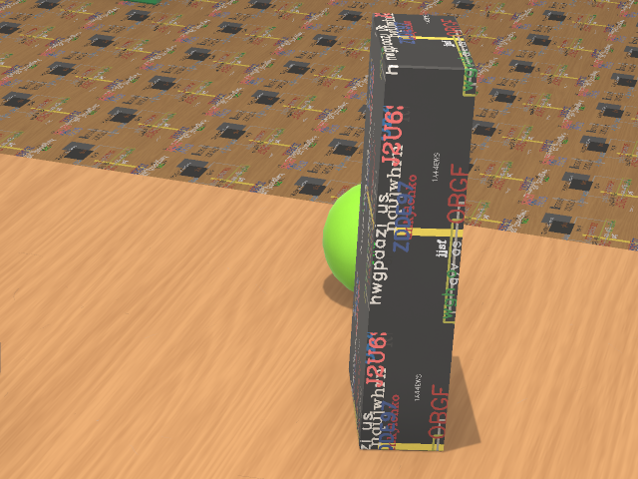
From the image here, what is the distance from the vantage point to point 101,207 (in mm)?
1092

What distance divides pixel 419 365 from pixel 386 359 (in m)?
0.015

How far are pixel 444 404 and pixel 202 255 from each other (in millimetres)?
242

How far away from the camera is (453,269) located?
2.652 ft

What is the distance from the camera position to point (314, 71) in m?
3.437

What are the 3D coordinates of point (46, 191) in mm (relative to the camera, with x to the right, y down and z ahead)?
(-161, -28, 1111)

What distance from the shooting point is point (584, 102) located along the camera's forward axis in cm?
335.4

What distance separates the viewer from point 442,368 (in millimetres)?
826

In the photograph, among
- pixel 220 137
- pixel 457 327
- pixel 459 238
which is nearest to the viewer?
pixel 459 238

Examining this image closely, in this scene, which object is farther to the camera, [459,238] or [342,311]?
[342,311]

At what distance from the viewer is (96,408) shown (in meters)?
0.863

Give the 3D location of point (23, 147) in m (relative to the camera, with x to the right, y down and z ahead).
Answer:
(-0.468, -0.146, 2.984)

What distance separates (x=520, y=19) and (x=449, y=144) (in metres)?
3.099

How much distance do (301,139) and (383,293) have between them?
7.505 ft

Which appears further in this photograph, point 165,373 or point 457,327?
point 457,327

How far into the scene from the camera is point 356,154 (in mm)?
3038

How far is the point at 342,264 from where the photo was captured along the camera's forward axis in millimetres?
970
